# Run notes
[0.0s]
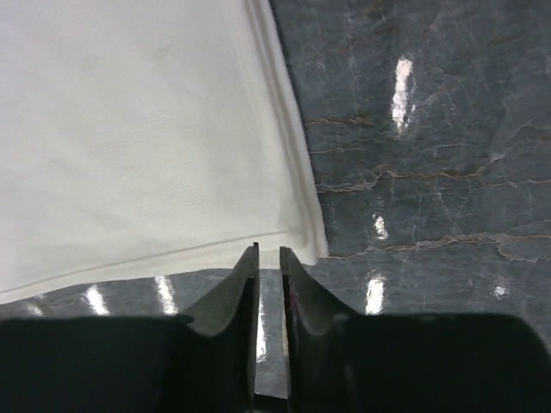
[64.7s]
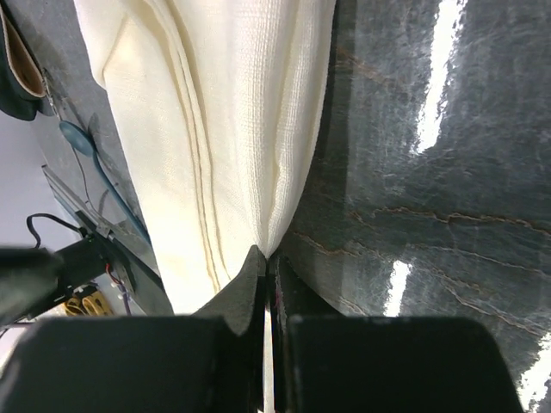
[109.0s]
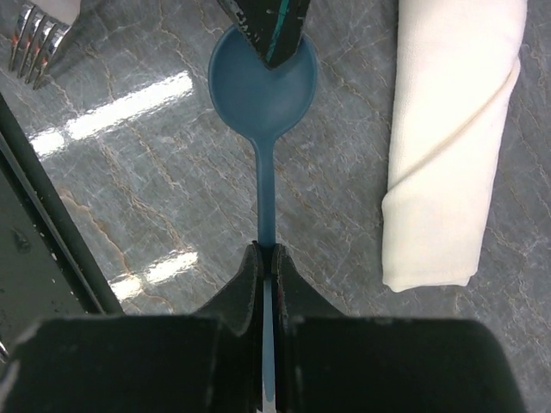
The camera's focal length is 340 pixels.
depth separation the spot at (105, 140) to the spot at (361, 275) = 44 mm
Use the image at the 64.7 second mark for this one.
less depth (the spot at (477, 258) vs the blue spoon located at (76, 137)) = the spot at (477, 258)
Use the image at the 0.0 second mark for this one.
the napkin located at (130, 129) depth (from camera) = 168 mm
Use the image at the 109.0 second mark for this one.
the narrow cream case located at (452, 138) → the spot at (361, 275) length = 124 mm
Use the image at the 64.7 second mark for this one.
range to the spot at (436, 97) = 90 mm
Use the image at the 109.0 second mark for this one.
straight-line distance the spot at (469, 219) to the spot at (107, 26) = 290 mm
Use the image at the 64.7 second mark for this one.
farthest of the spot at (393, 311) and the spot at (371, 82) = the spot at (393, 311)
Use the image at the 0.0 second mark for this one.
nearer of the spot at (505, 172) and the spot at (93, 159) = the spot at (505, 172)
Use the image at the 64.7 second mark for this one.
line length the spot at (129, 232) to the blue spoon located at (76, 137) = 117 mm
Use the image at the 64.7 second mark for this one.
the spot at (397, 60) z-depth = 93 mm
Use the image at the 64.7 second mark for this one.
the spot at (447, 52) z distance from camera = 84 mm
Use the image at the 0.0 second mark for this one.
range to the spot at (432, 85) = 132 mm
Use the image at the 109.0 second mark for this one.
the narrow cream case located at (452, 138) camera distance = 239 mm
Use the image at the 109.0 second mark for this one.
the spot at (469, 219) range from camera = 250 mm
